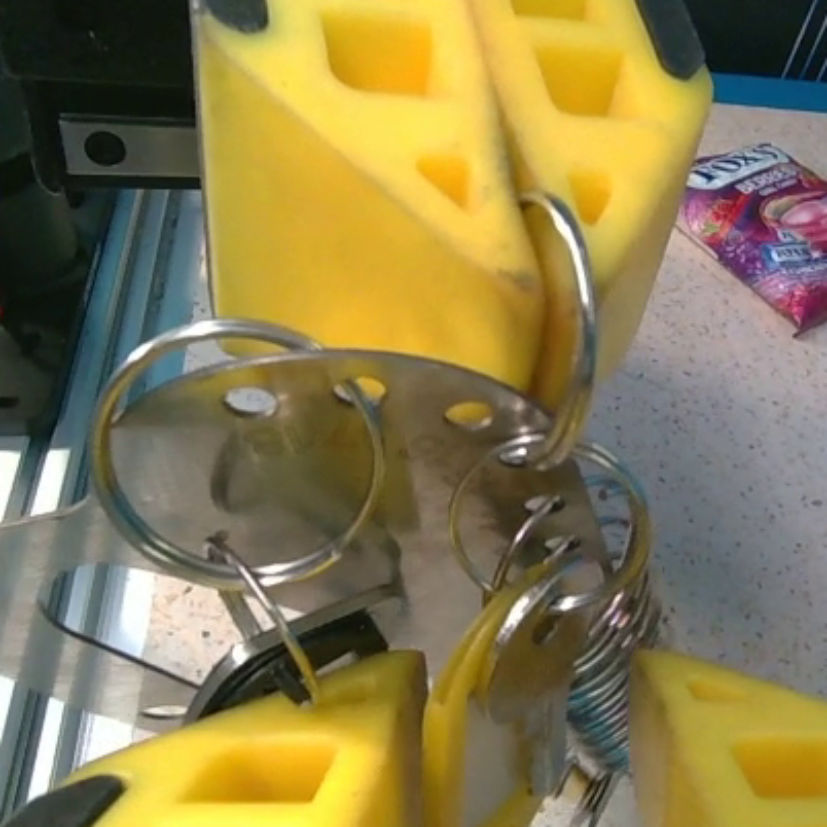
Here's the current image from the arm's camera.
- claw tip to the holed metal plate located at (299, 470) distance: 4 centimetres.
